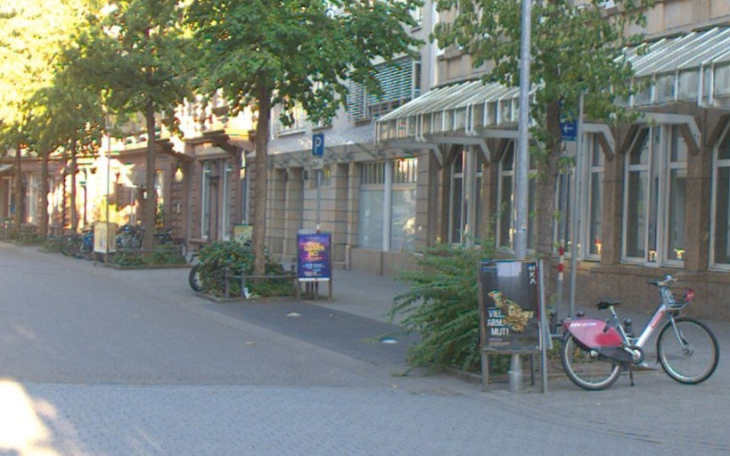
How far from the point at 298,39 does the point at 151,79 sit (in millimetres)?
15471

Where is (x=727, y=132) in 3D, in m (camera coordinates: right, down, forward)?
(5.62, -1.42, 22.20)

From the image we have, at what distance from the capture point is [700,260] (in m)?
22.4

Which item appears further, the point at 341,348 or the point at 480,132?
the point at 480,132

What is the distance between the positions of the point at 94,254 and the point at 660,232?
2848 centimetres

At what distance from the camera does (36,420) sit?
10.9 m

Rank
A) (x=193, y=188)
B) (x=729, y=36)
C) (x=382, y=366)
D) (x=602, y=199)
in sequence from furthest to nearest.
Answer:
(x=193, y=188) > (x=602, y=199) > (x=729, y=36) > (x=382, y=366)

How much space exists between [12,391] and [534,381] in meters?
5.25

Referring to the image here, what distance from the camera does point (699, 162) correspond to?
73.6ft

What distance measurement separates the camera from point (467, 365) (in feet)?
50.3

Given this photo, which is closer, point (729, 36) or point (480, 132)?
point (729, 36)

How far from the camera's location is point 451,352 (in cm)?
1652

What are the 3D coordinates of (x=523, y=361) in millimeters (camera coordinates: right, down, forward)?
(1588, 1268, 14356)

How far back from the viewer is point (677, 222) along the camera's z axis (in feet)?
78.2

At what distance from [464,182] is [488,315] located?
18.1 m

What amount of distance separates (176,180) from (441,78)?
94.7 feet

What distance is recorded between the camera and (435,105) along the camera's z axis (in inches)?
1194

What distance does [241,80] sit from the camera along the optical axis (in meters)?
26.9

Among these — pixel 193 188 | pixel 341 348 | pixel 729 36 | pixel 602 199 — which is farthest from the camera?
pixel 193 188

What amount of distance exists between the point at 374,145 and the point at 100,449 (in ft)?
95.8

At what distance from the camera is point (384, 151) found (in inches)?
1482

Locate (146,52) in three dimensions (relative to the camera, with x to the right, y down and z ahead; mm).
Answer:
(-6261, -4805, 41537)
